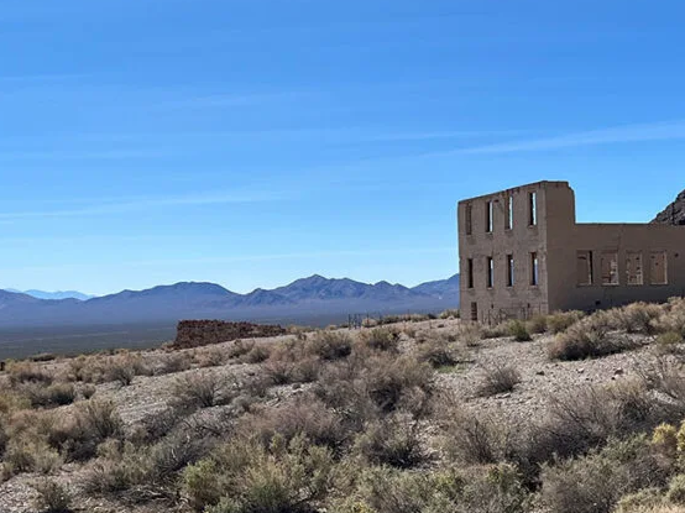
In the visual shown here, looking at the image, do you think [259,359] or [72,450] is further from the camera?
[259,359]

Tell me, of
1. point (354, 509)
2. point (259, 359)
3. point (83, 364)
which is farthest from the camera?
point (83, 364)

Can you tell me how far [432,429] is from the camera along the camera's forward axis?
13839 mm

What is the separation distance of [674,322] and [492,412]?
10013 mm

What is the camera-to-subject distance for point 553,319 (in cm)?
2826

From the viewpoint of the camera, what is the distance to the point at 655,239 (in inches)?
1496

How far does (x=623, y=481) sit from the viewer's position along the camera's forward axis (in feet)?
28.5

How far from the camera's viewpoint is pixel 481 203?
40673 millimetres

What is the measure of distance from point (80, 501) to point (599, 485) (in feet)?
22.6

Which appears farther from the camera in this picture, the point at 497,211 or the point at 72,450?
the point at 497,211

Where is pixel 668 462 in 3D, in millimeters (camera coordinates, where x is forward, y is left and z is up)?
(8880, -2782, -1763)

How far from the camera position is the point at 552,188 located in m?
35.5

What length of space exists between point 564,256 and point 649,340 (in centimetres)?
1425

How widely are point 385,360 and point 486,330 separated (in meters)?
9.12

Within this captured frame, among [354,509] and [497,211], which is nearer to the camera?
[354,509]

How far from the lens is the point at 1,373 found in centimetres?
3864

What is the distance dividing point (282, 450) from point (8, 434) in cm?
753

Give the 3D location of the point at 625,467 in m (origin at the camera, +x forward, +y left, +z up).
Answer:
(8.83, -2.40, -1.80)

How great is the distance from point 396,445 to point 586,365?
24.3ft

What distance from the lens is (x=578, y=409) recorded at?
1117 centimetres

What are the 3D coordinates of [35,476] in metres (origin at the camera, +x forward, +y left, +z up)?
(14.96, 4.43, -3.17)

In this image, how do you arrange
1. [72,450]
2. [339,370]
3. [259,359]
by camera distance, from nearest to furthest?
[72,450]
[339,370]
[259,359]

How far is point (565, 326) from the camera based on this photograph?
89.5ft
